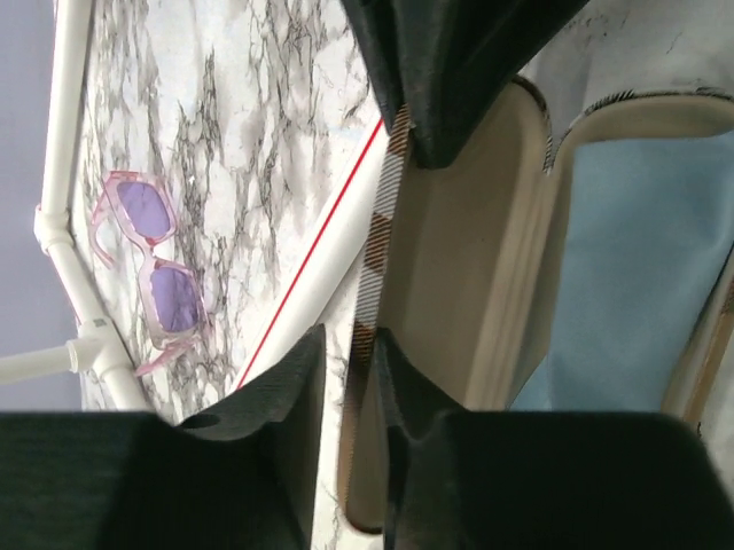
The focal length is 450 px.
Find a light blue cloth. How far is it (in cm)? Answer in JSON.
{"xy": [650, 224], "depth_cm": 12.9}
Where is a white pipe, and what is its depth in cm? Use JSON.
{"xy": [337, 240], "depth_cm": 20.4}
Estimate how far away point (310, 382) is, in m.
0.11
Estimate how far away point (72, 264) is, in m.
0.52
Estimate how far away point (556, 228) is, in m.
0.15
